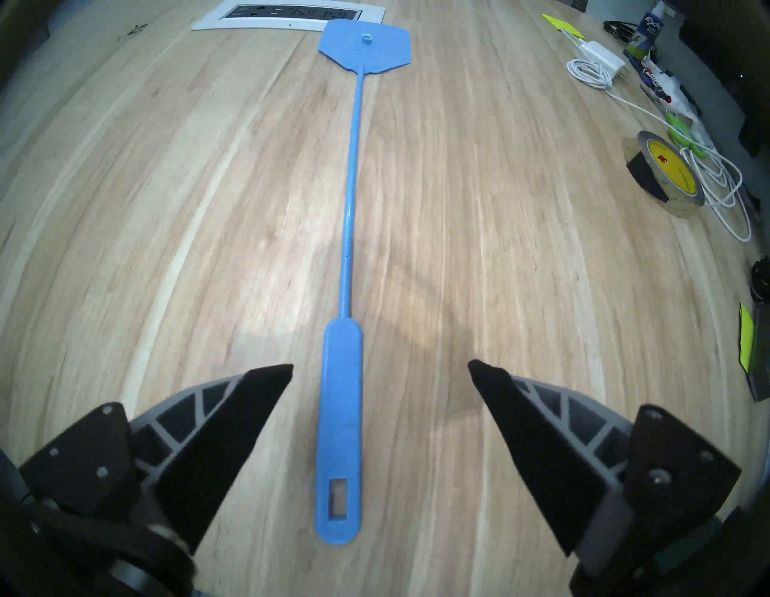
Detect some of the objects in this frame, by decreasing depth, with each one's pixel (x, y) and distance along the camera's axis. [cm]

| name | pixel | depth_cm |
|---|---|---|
| white power adapter | [594, 51] | 36.2 |
| white cable | [591, 73] | 35.1 |
| blue fly swatter | [363, 48] | 29.4 |

